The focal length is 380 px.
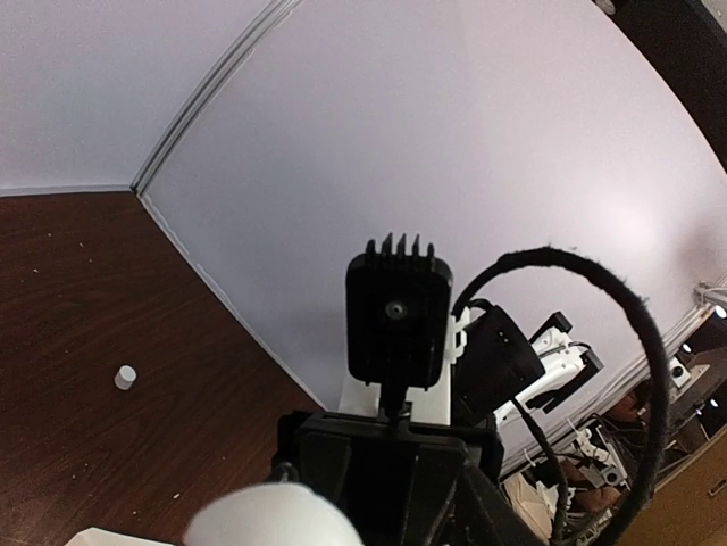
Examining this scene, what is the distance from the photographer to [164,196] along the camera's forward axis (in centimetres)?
75.7

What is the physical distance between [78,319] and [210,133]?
1.552ft

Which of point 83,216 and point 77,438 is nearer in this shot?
point 77,438

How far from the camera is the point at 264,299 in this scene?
2.480 feet

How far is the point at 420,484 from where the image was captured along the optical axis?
0.123m

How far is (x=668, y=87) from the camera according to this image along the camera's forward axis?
522 millimetres

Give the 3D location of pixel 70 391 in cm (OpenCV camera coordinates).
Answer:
(-35.3, 12.5, 33.9)

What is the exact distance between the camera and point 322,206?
0.700 meters

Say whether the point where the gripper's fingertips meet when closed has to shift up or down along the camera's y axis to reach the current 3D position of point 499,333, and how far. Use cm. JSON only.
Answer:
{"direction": "up", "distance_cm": 2.3}

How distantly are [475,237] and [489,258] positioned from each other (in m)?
0.046

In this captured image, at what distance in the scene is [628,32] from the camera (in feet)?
5.525

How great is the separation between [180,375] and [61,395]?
0.623ft

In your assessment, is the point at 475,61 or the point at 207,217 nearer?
the point at 475,61

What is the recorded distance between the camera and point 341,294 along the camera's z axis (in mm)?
724

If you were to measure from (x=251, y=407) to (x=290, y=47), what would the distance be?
672 mm

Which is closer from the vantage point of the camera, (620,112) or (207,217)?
(620,112)

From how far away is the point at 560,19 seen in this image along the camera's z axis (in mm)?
544

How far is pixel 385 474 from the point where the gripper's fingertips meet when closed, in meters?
0.051

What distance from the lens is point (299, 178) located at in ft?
2.287

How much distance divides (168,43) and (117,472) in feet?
2.162

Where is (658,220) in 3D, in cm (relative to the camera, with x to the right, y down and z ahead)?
(54.1, -12.2, 58.2)

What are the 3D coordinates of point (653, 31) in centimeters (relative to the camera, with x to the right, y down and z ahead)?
(166.8, -150.6, 150.6)

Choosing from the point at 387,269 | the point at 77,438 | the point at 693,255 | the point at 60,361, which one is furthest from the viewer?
the point at 693,255

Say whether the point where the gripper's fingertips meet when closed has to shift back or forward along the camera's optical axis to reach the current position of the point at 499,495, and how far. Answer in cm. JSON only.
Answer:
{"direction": "back", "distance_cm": 1.9}

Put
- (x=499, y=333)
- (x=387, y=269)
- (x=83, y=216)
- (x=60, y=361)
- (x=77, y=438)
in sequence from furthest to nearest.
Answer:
(x=83, y=216)
(x=60, y=361)
(x=77, y=438)
(x=499, y=333)
(x=387, y=269)

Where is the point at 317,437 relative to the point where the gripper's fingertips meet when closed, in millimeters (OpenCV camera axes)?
(-23, 6, 46)

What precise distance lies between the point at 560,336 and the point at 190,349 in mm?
530
